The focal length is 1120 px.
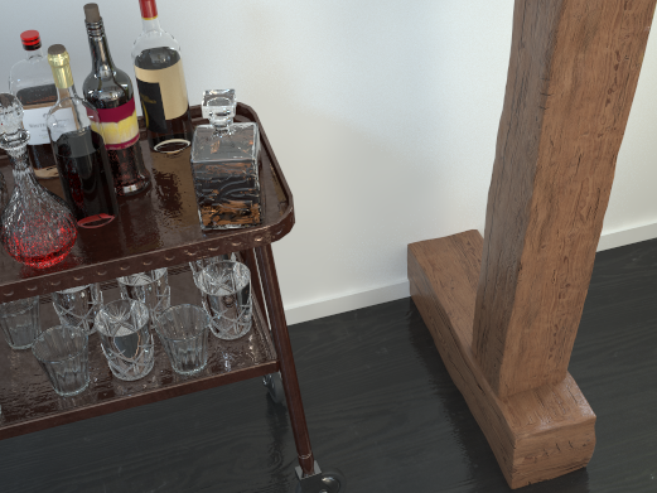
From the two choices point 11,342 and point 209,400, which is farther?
point 209,400

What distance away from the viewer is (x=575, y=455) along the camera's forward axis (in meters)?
2.20

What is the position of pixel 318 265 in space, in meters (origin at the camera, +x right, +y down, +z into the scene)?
(-0.02, 0.04, 2.56)

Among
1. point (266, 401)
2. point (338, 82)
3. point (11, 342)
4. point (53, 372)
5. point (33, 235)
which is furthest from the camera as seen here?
point (266, 401)

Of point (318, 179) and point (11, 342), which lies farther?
point (318, 179)

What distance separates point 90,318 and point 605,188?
0.93 metres

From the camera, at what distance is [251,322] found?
6.73 ft

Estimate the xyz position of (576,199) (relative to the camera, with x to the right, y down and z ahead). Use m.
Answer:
(0.41, -0.08, 1.84)

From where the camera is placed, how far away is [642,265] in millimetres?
2717

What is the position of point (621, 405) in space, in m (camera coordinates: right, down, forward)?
(0.62, 0.34, 2.37)

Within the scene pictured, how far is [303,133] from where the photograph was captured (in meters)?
2.33

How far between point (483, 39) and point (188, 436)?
1.04 meters

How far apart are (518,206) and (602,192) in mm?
139

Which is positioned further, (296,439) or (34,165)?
(296,439)

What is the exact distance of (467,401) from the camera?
2389 mm

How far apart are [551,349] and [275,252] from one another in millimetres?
681

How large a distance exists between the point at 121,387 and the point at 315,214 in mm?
693

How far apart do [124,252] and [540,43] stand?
71 centimetres

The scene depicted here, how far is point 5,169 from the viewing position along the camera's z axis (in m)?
1.94

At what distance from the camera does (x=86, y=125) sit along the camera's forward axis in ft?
5.52

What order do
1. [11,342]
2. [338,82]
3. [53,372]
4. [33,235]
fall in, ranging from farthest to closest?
1. [338,82]
2. [11,342]
3. [53,372]
4. [33,235]

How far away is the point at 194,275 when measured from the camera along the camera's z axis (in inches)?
82.5

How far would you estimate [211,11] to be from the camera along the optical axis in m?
2.10
